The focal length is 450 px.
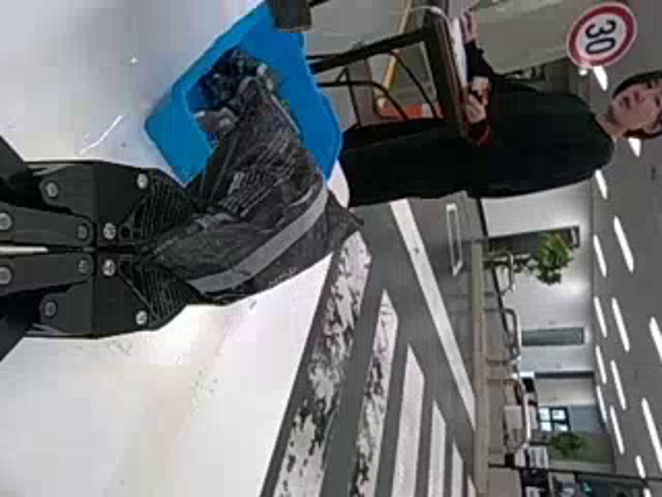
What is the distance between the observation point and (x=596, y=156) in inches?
55.90

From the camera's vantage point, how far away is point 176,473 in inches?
16.70

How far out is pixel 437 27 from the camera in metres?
1.200

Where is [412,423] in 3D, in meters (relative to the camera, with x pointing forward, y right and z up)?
(3.713, 0.678, -1.451)

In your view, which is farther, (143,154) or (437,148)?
(437,148)

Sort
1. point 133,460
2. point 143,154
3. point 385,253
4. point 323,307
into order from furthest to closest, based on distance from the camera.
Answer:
1. point 385,253
2. point 323,307
3. point 143,154
4. point 133,460

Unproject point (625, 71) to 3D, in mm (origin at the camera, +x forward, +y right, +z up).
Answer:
(5598, 3753, 2256)

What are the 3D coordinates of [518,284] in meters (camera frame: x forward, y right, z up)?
(8.836, 3.715, -0.718)

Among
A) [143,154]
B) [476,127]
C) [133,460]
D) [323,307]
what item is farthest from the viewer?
[323,307]

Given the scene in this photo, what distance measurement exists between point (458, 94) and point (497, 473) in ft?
21.458

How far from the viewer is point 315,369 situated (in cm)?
230.7

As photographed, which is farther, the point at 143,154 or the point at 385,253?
the point at 385,253

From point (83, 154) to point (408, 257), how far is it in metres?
4.028

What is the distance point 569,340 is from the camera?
9.140 m

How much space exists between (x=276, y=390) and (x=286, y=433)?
60.73 inches

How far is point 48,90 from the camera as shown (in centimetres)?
35.5

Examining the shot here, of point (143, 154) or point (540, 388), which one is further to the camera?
point (540, 388)

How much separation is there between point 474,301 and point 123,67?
26.086 feet

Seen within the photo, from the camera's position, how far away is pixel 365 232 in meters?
3.226

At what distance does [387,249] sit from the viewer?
3.712 meters

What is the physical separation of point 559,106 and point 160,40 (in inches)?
54.09

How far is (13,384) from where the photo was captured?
0.308 metres

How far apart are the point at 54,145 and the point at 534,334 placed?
10175mm
